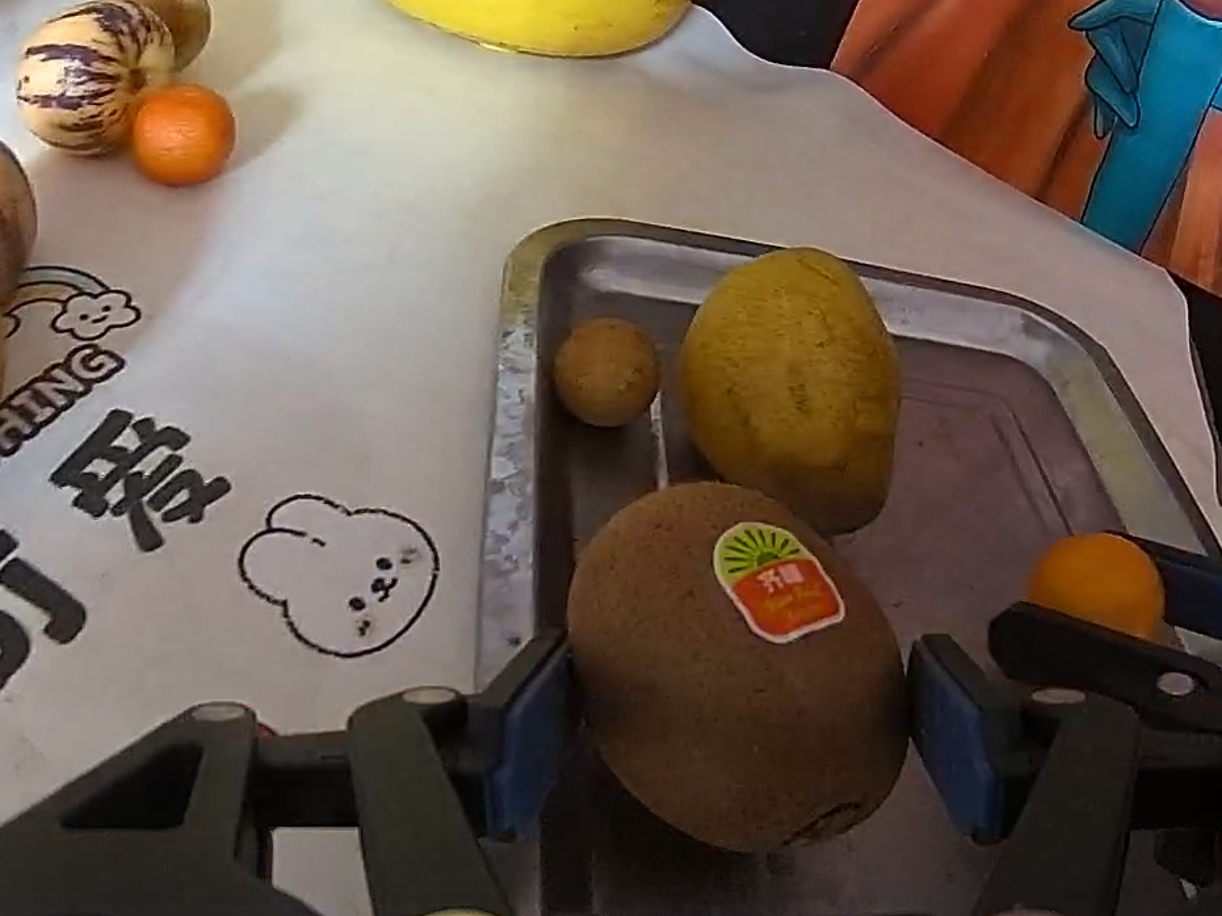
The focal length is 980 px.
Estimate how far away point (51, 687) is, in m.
0.136
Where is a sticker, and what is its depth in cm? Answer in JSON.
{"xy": [767, 571], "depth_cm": 14.0}
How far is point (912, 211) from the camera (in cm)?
42.5
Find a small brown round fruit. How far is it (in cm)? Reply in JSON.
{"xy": [605, 369], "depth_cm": 23.3}
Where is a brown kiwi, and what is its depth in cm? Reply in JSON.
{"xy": [744, 696], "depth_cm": 12.7}
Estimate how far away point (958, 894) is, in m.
0.172
